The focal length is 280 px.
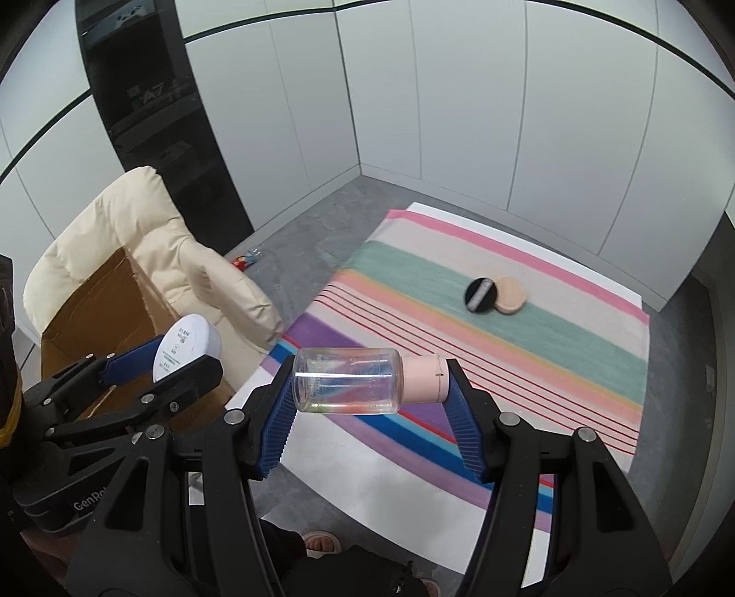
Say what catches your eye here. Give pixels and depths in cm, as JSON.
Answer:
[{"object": "striped cloth", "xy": [528, 358], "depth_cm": 34.2}, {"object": "pink cap", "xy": [424, 379], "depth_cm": 10.0}, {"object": "small wrapper", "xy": [246, 260], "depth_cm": 119.6}]

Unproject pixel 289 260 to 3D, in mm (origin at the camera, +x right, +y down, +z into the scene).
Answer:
(-348, -131, 1212)

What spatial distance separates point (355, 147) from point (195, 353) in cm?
160.1

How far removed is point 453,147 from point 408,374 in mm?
1249

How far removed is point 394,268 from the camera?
47.9 cm

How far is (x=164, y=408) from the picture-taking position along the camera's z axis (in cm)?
9.2

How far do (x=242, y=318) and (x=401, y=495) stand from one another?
1.138 ft

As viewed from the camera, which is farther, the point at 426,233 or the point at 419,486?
the point at 426,233

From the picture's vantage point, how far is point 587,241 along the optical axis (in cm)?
91.0

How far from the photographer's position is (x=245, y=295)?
0.401 meters

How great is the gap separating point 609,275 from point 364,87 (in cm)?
144.9

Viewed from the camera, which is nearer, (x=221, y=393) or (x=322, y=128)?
(x=221, y=393)

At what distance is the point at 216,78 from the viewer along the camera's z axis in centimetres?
72.3

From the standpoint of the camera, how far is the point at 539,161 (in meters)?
0.861

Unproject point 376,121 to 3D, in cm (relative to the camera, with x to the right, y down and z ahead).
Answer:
(4.3, -86.5, 126.5)

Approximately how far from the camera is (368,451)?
0.299 meters

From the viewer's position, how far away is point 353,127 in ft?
4.555

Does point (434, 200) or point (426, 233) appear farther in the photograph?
point (434, 200)
